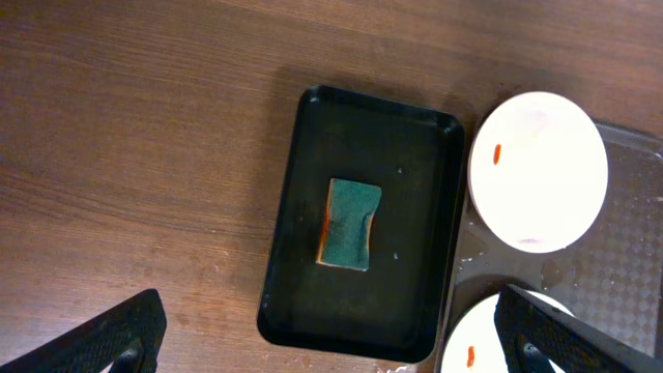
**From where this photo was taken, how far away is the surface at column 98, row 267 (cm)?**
35.8cm

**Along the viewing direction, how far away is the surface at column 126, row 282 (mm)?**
360mm

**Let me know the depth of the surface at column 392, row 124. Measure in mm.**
406mm

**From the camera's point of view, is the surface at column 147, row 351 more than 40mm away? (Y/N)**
Y

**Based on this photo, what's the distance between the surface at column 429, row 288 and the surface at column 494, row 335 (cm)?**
9.8cm

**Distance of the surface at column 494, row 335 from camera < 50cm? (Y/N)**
Y

